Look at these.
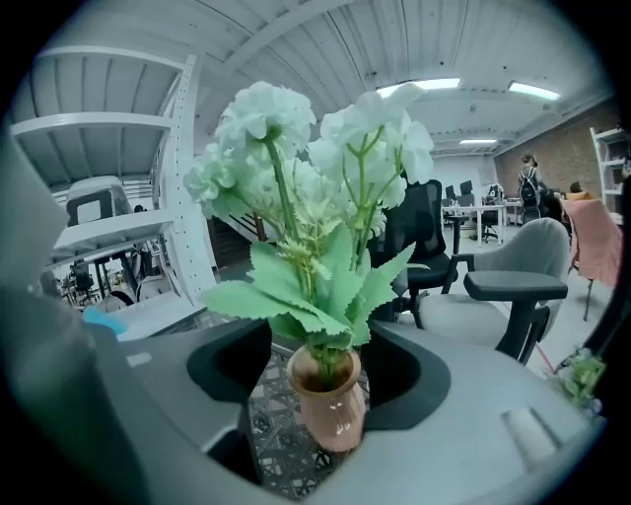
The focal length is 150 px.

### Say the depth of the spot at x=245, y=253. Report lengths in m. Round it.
About 3.9 metres.

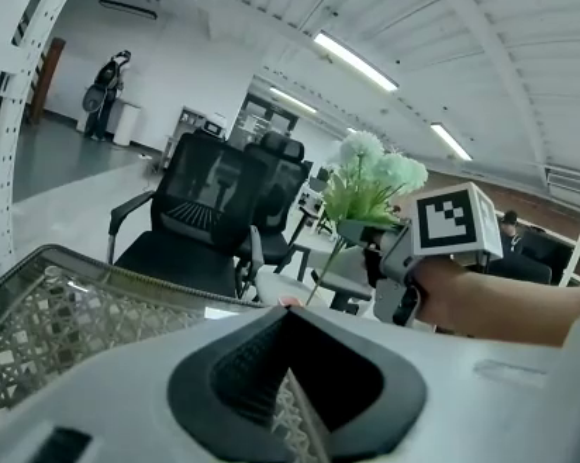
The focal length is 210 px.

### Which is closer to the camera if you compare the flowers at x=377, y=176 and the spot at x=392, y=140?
The flowers at x=377, y=176.

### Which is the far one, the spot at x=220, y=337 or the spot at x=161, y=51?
The spot at x=161, y=51.

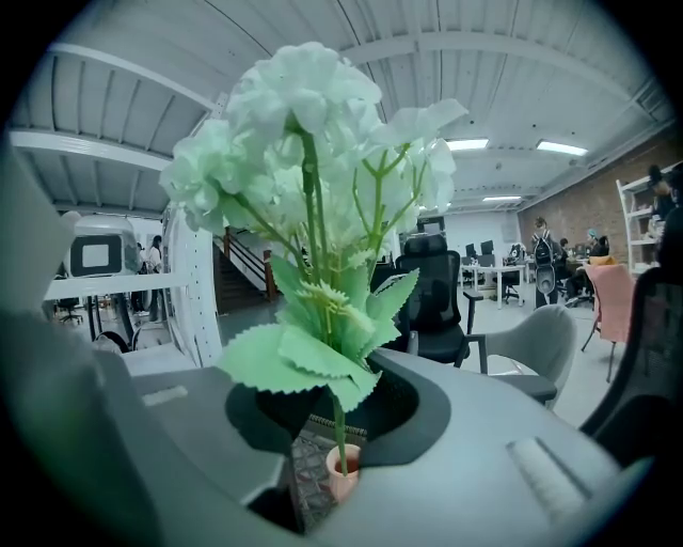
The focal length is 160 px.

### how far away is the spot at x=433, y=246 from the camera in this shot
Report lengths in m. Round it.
About 1.2 metres.

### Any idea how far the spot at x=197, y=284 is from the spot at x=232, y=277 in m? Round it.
About 4.2 metres.

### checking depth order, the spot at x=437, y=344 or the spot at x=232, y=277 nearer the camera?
The spot at x=437, y=344.

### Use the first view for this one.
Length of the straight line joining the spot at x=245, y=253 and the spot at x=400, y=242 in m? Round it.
About 3.9 metres.

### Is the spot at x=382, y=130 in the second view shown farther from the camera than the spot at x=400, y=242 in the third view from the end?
Yes.

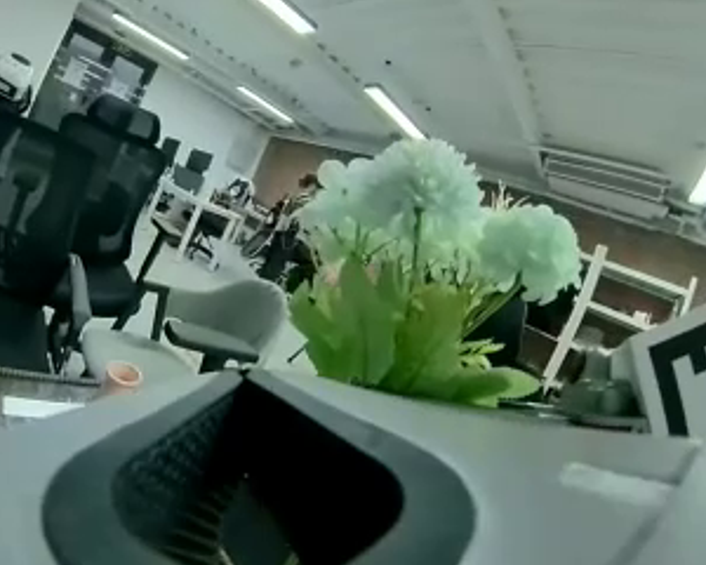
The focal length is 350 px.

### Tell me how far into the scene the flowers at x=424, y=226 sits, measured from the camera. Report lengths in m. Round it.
About 0.2 metres.

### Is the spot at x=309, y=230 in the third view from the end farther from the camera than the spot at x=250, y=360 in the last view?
Yes.

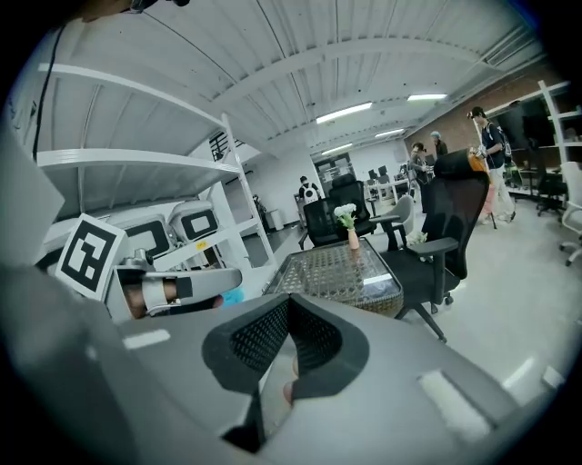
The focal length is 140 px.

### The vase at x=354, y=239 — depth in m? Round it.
About 0.8 metres.

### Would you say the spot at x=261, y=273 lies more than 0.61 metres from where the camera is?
Yes.

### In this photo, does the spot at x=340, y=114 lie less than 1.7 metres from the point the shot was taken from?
No.

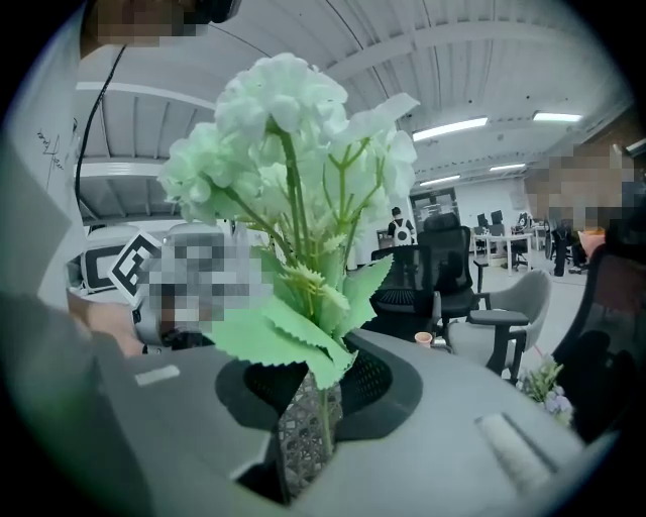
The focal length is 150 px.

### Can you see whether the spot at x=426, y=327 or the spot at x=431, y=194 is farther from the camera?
The spot at x=431, y=194.

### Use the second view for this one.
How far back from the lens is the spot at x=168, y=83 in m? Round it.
About 2.9 metres.

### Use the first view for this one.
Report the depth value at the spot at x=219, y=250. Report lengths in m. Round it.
About 3.3 metres.

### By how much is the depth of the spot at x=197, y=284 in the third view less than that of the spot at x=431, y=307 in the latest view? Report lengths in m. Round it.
0.4 metres.

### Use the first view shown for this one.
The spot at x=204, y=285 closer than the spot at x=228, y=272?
Yes.

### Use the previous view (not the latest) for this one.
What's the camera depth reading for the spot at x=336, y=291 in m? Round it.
About 0.5 metres.

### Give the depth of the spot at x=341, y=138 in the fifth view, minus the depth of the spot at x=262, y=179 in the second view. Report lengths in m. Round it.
3.4 metres.

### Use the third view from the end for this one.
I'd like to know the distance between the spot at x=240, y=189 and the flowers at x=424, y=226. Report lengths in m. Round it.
About 4.2 metres.

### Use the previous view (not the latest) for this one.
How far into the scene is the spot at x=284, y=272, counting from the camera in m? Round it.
About 0.9 metres.

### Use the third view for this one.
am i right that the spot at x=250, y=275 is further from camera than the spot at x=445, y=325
Yes.

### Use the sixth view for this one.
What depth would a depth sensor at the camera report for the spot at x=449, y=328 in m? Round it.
About 0.7 metres.

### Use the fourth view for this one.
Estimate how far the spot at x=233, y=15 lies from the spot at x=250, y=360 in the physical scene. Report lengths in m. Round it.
About 4.0 metres.

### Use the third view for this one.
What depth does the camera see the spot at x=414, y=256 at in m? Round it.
About 1.3 metres.

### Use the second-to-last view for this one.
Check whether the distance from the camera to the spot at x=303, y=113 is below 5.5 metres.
Yes.

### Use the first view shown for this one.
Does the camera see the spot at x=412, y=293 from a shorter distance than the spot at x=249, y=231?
Yes.

